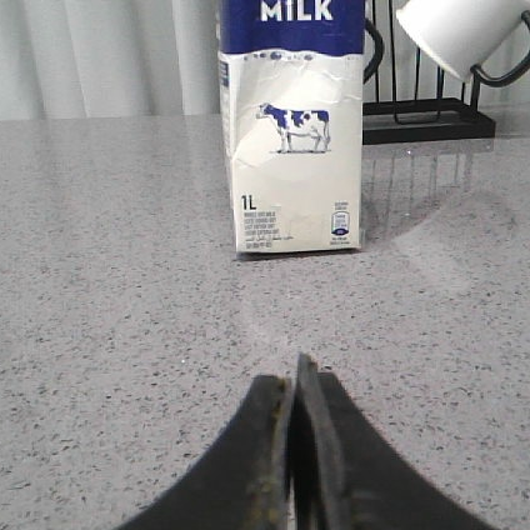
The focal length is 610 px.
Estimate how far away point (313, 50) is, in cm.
30.9
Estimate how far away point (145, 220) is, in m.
0.427
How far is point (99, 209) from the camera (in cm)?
45.3
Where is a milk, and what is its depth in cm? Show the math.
Location: (289, 53)
Opposite edges: (224, 126), (361, 126)
Apparent size = 361 - 224 = 137 px
Real size: about 7.3 cm
Distance from the camera = focal length * real size / apparent size = 610 * 7.3 / 137 = 32.5 cm
